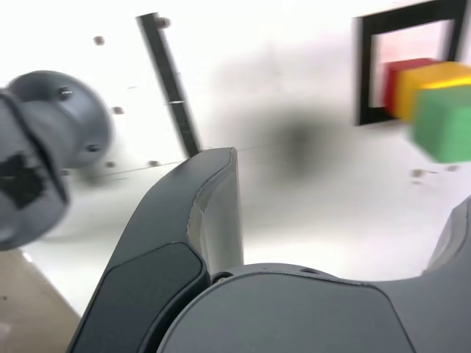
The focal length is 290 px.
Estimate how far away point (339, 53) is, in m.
0.267
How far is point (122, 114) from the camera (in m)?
0.300
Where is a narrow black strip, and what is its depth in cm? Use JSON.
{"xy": [154, 37], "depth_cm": 26.0}
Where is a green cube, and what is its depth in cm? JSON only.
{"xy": [442, 121], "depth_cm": 19.5}
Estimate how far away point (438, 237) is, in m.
0.398
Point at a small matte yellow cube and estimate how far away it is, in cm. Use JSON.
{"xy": [449, 73], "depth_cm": 21.8}
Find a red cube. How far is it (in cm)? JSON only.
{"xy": [394, 68], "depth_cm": 25.8}
